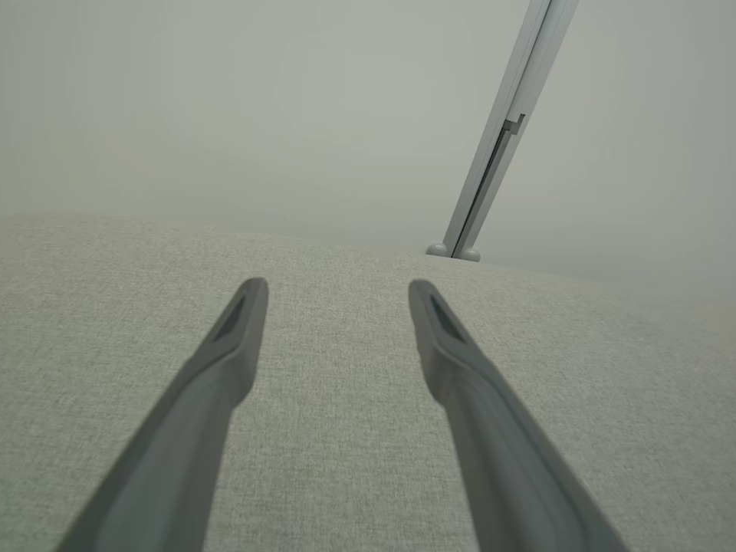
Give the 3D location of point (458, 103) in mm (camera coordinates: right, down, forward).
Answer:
(153, -291, 618)

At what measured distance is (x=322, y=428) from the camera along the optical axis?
21.5 centimetres

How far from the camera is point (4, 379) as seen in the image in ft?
0.650

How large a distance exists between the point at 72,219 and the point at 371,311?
0.342 m

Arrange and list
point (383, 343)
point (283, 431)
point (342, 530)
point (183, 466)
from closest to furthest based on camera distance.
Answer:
point (183, 466) < point (342, 530) < point (283, 431) < point (383, 343)

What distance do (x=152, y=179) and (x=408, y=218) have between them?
0.490 meters

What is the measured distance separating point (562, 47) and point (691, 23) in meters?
0.207

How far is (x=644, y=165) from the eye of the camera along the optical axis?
0.690 metres

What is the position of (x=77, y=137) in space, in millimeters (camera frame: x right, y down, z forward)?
(-517, -247, 617)

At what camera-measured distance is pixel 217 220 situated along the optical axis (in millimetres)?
710

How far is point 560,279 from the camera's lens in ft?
1.510

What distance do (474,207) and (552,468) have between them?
0.716 m

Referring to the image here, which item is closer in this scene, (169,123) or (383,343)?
(383,343)

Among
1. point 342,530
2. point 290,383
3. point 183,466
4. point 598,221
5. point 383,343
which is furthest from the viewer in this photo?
point 598,221

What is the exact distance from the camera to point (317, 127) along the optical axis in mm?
628

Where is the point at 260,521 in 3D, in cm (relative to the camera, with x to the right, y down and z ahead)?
(-4.9, 11.3, 17.0)

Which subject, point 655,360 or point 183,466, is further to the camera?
point 655,360

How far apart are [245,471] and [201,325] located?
116mm

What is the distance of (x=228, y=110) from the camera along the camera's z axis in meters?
0.607

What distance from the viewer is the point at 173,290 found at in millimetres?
292

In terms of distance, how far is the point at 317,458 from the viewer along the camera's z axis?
200 mm

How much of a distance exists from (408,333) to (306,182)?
46.1 cm

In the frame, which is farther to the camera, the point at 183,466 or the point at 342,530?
the point at 342,530
